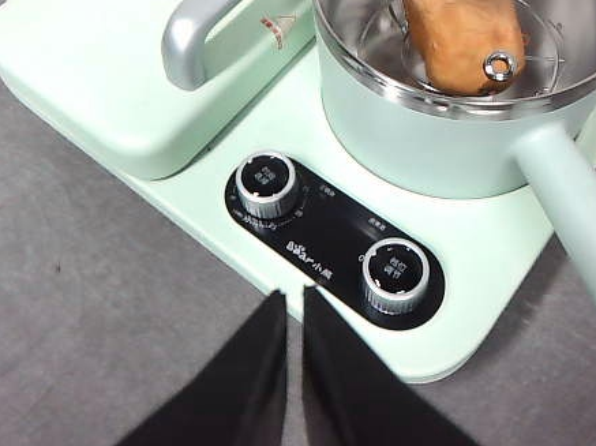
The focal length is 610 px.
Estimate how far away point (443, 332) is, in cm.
30.5
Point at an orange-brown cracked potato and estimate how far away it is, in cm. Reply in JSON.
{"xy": [458, 23], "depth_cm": 29.9}
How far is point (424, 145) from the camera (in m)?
0.297
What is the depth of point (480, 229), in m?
0.330
